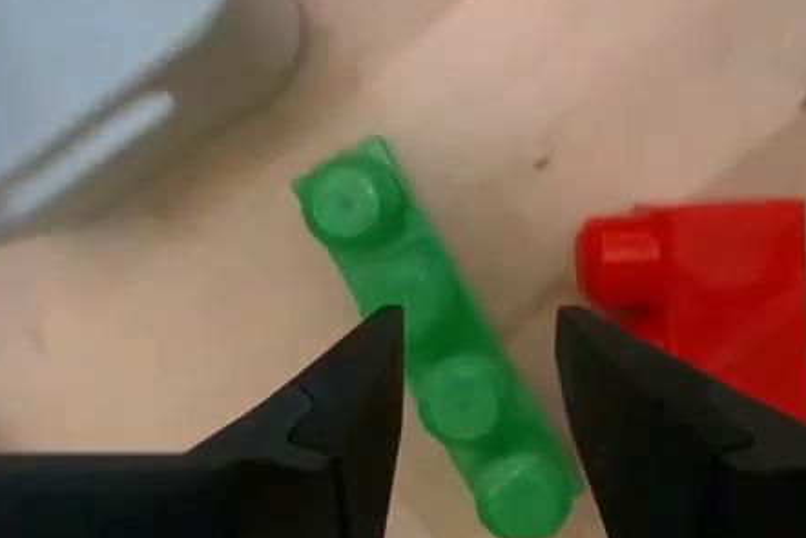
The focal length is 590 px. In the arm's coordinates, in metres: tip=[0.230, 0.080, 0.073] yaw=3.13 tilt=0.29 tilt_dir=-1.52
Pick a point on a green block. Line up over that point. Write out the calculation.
Green block: pixel (482, 414)
Spot straight below the gripper: (458, 279)
Gap right in the picture ≈ 0.004 m
Gap up in the picture ≈ -0.029 m
Picture right, in the arm's axes = (cos(yaw), sin(yaw)) = (cos(3.13), sin(3.13)) = (-1.000, 0.012)
Picture up, in the arm's axes = (-sin(yaw), cos(yaw)) = (-0.012, -1.000)
Move = gap right × picture right + gap up × picture up = 0.004 × (-1.000, 0.012) + (-0.029) × (-0.012, -1.000) = (-0.004, 0.029) m
Goal = tip + move = (0.230, 0.080) + (-0.004, 0.029) = (0.226, 0.109) m
Length of the move = √((-0.004)² + 0.029²) = 0.029 m
Lined up to begin with (within 0.02 m)? 0.029 ≥ 0.02, so no
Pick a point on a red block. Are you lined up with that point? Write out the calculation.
Red block: pixel (693, 269)
Spot straight below the gripper: (458, 279)
Gap right in the picture ≈ 0.064 m
Gap up in the picture ≈ 0.007 m
Picture right, in the arm's axes = (cos(yaw), sin(yaw)) = (cos(3.13), sin(3.13)) = (-1.000, 0.012)
Picture up, in the arm's axes = (-sin(yaw), cos(yaw)) = (-0.012, -1.000)
Move = gap right × picture right + gap up × picture up = 0.064 × (-1.000, 0.012) + 0.007 × (-0.012, -1.000) = (-0.064, -0.006) m
Goal = tip + move = (0.230, 0.080) + (-0.064, -0.006) = (0.166, 0.074) m
Length of the move = √((-0.064)² + (-0.006)²) = 0.064 m
Lined up (within 0.02 m)? 0.064 ≥ 0.02, so no
